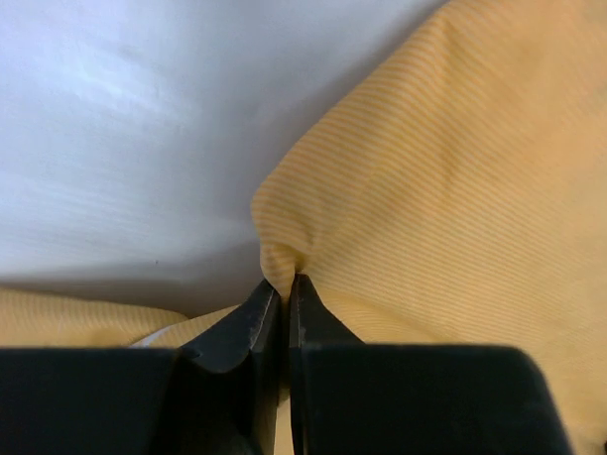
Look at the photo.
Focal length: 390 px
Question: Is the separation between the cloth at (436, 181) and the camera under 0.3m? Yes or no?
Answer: Yes

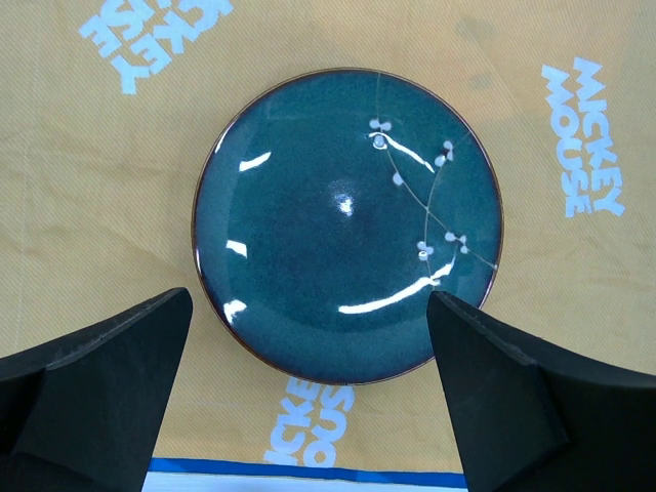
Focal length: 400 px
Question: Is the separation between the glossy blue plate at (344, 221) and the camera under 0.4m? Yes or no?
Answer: Yes

